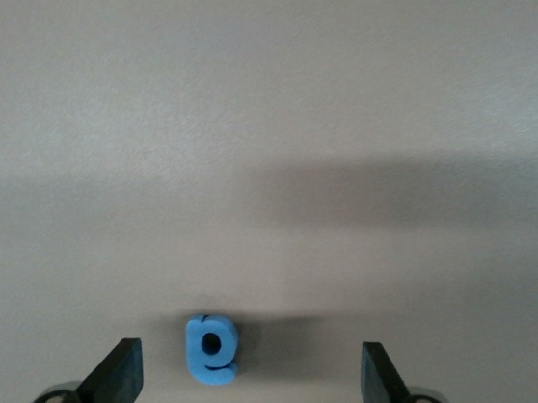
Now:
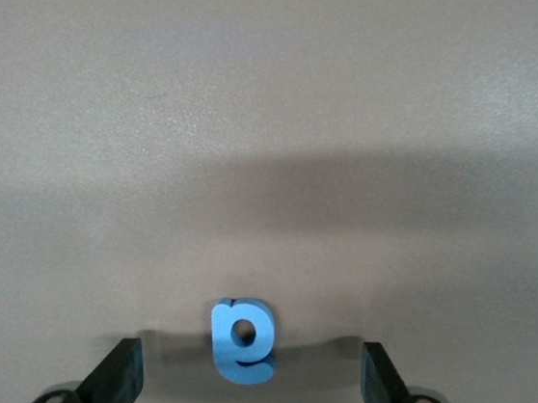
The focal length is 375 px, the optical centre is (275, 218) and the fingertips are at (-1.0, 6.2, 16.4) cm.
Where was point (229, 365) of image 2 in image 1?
[199, 369]
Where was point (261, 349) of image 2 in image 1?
[225, 356]
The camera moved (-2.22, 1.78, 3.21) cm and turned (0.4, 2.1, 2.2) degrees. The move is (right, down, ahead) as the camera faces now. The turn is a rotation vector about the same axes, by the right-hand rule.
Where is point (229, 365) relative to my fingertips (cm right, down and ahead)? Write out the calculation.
Match in image 1: (199, 369)
Lens distortion: small
Corrected for the turn = (199, 369) rotated by (-0.4, -2.1, -2.2) degrees = (190, 376)
Shift in x = 190 - 229 = -39 px
Pixels from centre = 190 - 275 = -85 px
Depth = (focal length × move right - pixels from centre × move ahead) / shift = (375 × (-2.22) - (-85) × 3.21) / (-39) = (-832.5 - (-272.85)) / (-39) = -559.65 / (-39) = 14.3 cm
Right of the camera = (x - centre x) × depth / focal length = (229 - 275) × 14.3 / 375 = -1.8 cm
Down from the camera = (y - centre y) × depth / focal length = (365 - 218) × 14.3 / 375 = 5.6 cm
From the fingertips = (right, down, depth) - fingertips = (-1.8, 5.6, 14.3) - (-1.0, 6.2, 16.4) = (-0.8, -0.6, -2.1) cm
Would closing now pinch that exact spot? yes
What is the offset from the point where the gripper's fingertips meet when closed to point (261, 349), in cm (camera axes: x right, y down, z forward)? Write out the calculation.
Match in image 1: (225, 356)
Lens distortion: small
Corrected for the turn = (225, 356) rotated by (-0.4, -2.1, -2.2) degrees = (216, 362)
Shift in x = 216 - 261 = -45 px
Pixels from centre = 216 - 275 = -59 px
Depth = (focal length × move right - pixels from centre × move ahead) / shift = (375 × (-2.22) - (-59) × 3.21) / (-45) = (-832.5 - (-189.39)) / (-45) = -643.11 / (-45) = 14.3 cm
Right of the camera = (x - centre x) × depth / focal length = (261 - 275) × 14.3 / 375 = -0.5 cm
Down from the camera = (y - centre y) × depth / focal length = (349 - 218) × 14.3 / 375 = 5.0 cm
From the fingertips = (right, down, depth) - fingertips = (-0.5, 5.0, 14.3) - (-1.0, 6.2, 16.4) = (0.5, -1.2, -2.1) cm
Would closing now pinch that exact spot? maybe
